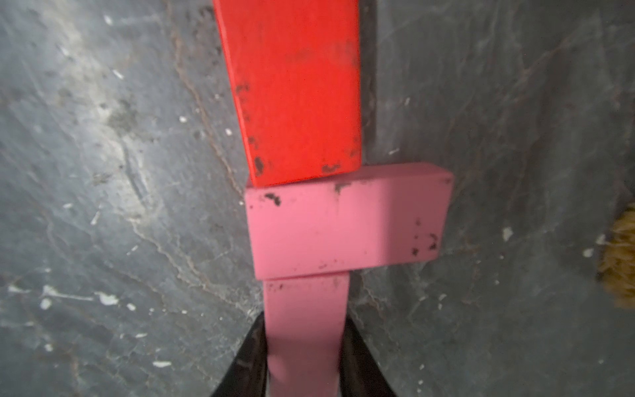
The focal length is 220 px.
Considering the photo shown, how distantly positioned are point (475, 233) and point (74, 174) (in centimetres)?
14.7

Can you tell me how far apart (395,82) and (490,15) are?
3.2cm

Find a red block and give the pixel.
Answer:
[296, 86]

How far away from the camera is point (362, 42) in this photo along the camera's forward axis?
2.53 inches

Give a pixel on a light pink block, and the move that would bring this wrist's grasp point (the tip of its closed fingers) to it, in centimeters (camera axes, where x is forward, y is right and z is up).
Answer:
[306,302], offset (-2.4, -0.1, 2.0)

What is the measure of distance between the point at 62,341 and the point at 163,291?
1.79 inches

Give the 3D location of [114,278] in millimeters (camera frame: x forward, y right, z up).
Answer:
(80, -69, -27)

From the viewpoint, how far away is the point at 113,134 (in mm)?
65

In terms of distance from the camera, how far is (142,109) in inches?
2.49

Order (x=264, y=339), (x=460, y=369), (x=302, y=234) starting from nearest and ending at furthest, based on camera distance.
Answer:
(x=302, y=234) < (x=264, y=339) < (x=460, y=369)

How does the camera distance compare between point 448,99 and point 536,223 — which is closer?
point 448,99

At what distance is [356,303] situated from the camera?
0.100m

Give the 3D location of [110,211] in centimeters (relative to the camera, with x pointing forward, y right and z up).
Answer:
(7.2, -6.3, -0.4)

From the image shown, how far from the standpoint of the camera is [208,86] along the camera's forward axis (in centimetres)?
6.3

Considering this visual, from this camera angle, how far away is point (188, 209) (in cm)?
7.5

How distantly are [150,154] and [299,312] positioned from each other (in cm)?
6.5

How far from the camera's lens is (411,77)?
0.069 metres

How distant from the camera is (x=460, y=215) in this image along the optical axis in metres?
0.091

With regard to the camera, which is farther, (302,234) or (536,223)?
(536,223)
